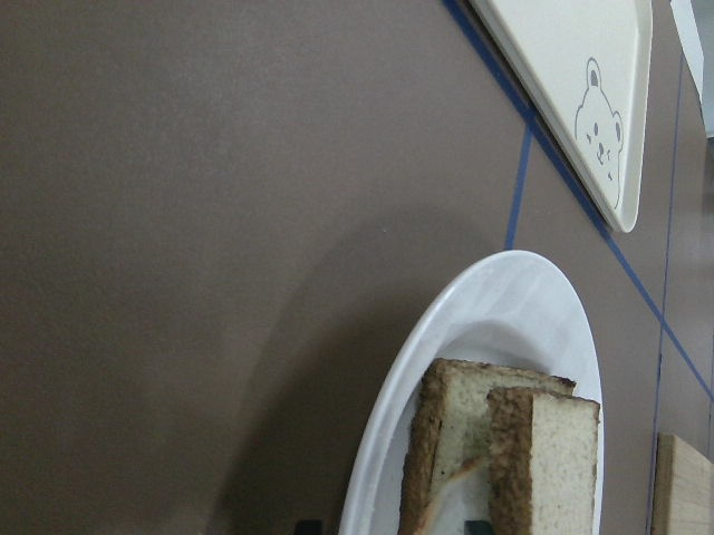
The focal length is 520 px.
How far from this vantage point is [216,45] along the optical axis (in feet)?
0.496

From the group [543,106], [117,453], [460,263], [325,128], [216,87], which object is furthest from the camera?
[543,106]

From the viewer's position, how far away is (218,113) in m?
0.151

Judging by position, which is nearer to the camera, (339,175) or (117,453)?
(117,453)

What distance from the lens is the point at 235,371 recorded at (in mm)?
155

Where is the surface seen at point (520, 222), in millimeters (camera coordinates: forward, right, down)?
(305, 96, -28)

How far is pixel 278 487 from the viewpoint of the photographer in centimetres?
16.6

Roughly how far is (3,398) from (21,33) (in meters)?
0.080

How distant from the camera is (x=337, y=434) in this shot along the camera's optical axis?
187mm

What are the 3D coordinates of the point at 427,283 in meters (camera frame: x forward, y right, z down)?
(0.231, 0.031, 0.006)

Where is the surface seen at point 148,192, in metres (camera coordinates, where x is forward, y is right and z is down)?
(0.135, -0.054, -0.020)

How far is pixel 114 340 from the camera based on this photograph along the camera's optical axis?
12.8 cm

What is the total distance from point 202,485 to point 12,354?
0.062 meters

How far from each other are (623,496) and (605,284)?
19.7 cm

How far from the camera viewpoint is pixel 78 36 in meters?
0.123

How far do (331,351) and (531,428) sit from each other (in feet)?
0.240

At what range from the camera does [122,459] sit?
0.129 metres

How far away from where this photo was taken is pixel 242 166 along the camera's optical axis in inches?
6.20

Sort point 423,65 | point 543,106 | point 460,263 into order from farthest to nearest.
point 543,106 → point 460,263 → point 423,65

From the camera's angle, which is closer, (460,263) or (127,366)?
(127,366)

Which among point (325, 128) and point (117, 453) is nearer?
point (117, 453)

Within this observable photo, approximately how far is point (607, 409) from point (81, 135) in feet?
1.422
